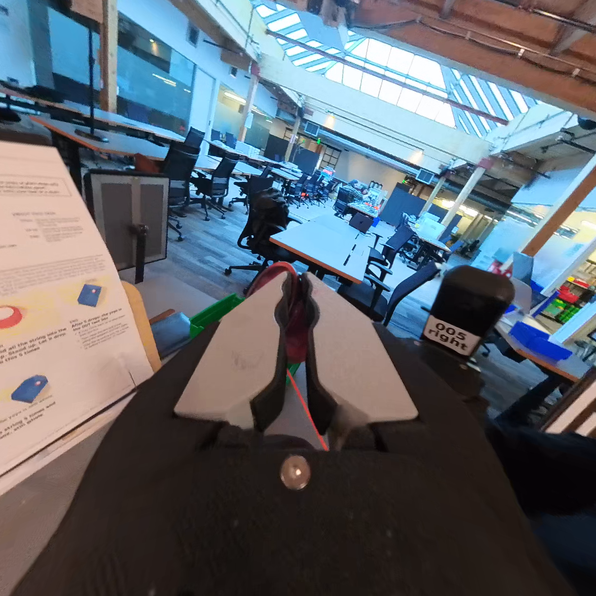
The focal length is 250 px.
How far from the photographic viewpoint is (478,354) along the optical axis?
3.310m

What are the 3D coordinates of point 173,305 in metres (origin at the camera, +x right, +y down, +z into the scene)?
(-0.399, 0.025, 0.804)

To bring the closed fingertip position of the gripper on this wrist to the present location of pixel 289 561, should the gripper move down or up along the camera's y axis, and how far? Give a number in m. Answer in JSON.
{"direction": "down", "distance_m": 0.057}

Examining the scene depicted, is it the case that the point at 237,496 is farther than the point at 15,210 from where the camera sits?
No

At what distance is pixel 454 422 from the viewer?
6.2cm

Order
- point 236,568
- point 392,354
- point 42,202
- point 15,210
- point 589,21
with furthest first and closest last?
1. point 589,21
2. point 42,202
3. point 15,210
4. point 392,354
5. point 236,568

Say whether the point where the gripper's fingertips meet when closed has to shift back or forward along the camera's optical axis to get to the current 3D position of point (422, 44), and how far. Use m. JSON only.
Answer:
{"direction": "forward", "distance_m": 2.886}

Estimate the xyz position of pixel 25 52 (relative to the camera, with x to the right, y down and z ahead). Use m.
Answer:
(-4.982, -4.477, 4.568)

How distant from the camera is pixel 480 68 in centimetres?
298.5

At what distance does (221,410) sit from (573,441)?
483 millimetres

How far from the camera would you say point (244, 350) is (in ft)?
0.271

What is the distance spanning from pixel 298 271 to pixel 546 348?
2603mm

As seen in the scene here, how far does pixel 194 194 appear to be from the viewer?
4.082 meters

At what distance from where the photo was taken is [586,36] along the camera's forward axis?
258.4 cm

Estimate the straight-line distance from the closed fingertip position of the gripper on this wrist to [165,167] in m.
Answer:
2.864

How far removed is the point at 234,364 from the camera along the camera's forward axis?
78mm

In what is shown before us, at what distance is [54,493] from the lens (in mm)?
370

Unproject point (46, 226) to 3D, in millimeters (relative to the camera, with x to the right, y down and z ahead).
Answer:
(-382, -108, 380)

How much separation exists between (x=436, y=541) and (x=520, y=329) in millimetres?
2337

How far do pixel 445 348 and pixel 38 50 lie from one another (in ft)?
26.207

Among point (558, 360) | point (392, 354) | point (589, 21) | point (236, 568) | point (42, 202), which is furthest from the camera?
point (589, 21)

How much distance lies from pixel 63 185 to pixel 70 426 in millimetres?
387

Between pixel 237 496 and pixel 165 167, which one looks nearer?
pixel 237 496

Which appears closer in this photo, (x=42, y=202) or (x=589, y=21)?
(x=42, y=202)

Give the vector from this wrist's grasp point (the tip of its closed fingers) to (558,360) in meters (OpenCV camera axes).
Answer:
(1.799, 0.446, 1.571)

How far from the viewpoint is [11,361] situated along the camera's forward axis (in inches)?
13.20

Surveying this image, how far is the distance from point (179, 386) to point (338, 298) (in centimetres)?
6.8
